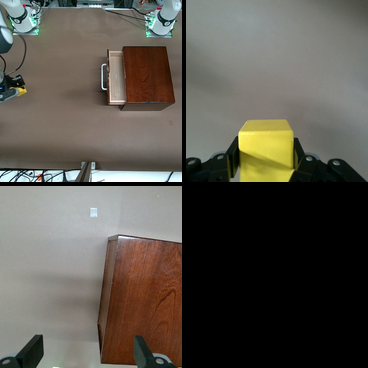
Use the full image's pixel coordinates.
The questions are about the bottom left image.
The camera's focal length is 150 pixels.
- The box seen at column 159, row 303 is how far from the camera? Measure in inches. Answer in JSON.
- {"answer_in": 14.9}
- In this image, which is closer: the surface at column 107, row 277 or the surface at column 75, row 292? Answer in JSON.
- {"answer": "surface at column 107, row 277"}
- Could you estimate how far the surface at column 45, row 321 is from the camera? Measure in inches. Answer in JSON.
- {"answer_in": 24.0}
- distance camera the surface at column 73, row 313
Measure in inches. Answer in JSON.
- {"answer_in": 23.8}
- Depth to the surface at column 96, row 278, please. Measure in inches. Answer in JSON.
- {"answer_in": 22.7}
